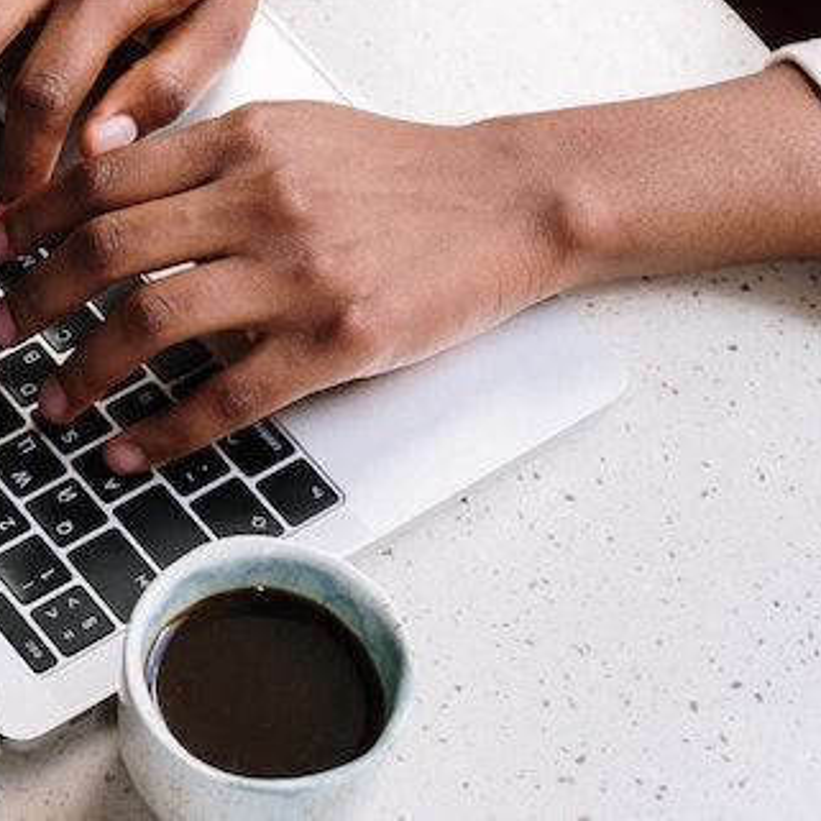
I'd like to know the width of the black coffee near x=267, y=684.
6.4 cm
